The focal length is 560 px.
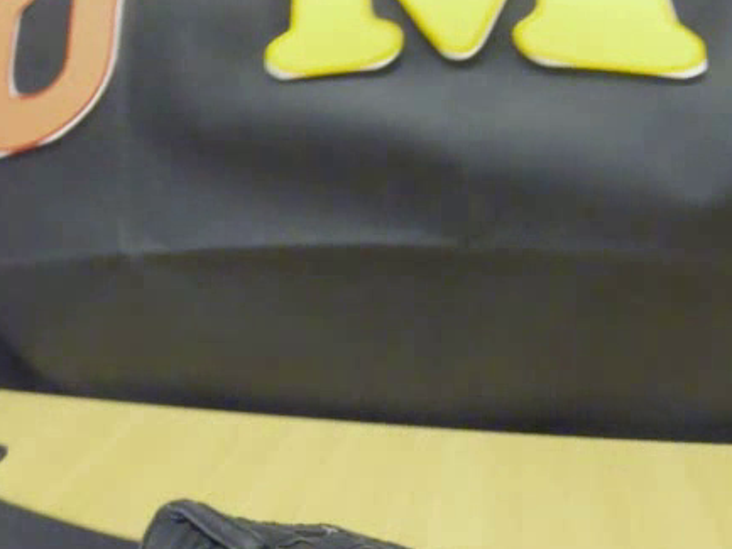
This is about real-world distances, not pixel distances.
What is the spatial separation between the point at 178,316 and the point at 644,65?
48.8 centimetres

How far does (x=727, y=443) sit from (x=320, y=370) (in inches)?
16.47

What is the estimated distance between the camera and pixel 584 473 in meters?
0.389

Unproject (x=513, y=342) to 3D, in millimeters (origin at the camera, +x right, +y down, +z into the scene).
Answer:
(126, 62, 448)

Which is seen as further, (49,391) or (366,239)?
(49,391)

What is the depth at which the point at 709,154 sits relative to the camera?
0.364 metres

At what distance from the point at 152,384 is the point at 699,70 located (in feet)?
2.029

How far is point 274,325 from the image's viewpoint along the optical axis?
1.615 ft

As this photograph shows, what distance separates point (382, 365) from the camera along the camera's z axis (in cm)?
48.1

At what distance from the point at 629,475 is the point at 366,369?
25.9 cm

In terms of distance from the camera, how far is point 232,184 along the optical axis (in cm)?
46.6

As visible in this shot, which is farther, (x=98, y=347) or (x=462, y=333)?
(x=98, y=347)

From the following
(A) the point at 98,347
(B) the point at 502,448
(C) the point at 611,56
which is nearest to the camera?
(C) the point at 611,56

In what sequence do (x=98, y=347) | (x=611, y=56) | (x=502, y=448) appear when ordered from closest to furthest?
(x=611, y=56)
(x=502, y=448)
(x=98, y=347)

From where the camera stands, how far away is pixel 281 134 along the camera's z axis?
1.465 ft

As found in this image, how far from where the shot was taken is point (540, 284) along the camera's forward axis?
427mm

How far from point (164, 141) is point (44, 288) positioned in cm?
22.0

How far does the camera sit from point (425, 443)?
1.491 feet

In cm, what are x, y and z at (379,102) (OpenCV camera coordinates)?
(1.1, -16.2, 42.3)

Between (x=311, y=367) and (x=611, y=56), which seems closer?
(x=611, y=56)

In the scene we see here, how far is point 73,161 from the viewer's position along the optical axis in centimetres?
47.5

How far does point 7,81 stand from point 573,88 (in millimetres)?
545

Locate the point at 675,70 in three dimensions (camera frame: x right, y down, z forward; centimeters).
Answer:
(23.8, -20.6, 35.6)
